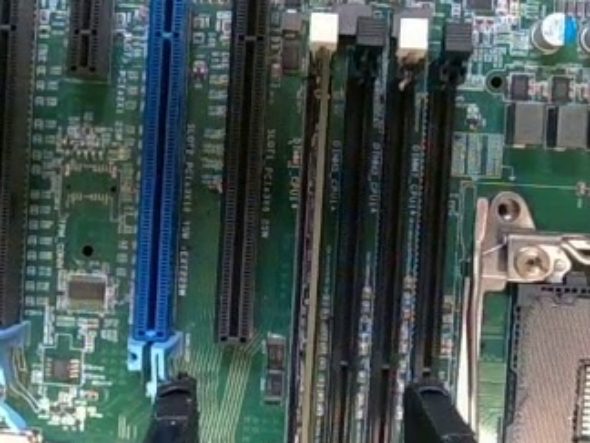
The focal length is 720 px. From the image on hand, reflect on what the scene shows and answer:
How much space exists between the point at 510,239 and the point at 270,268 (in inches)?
2.39

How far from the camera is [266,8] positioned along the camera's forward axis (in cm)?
17.4

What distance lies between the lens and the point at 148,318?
178mm

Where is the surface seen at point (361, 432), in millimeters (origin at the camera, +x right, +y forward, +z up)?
(17, 187, -54)

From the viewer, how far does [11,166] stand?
0.179 m

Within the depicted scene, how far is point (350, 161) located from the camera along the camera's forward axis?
183 mm

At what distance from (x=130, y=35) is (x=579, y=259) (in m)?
0.128

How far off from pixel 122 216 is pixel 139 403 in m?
0.049

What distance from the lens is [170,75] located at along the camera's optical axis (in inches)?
6.92

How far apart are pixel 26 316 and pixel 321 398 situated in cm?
8.0

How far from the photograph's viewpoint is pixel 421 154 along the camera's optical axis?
0.606 feet

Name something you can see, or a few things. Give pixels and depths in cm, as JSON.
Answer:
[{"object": "ram", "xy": [303, 285], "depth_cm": 18.5}]

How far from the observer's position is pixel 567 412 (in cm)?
18.8

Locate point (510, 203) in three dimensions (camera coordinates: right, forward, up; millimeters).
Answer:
(55, 187, 5)

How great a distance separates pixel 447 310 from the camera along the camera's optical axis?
18.7 centimetres
